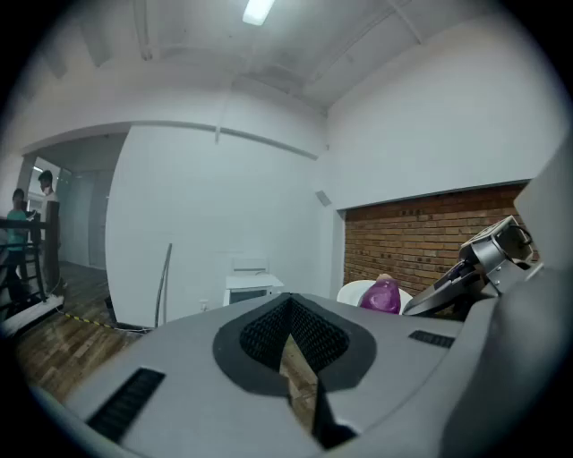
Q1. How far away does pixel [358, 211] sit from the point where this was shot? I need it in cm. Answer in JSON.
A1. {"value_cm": 147.5}

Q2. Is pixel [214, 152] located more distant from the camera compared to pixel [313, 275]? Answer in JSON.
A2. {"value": false}

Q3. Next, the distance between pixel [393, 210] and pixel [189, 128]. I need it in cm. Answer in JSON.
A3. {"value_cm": 215.2}

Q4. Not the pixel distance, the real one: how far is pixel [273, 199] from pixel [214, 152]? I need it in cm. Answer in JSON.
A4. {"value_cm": 75.9}

